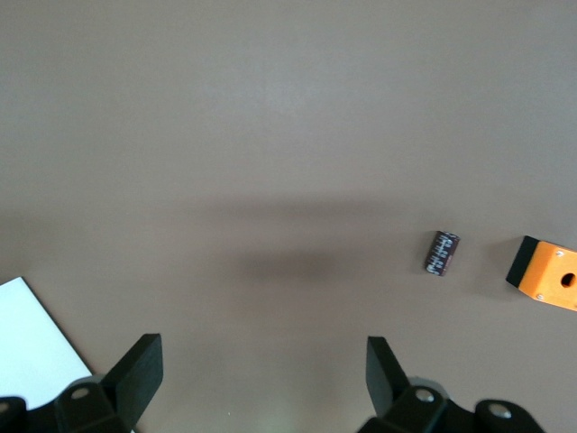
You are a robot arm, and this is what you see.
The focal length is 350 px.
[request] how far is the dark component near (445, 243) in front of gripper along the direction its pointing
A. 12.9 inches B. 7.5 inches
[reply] A
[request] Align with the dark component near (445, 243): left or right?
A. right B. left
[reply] A
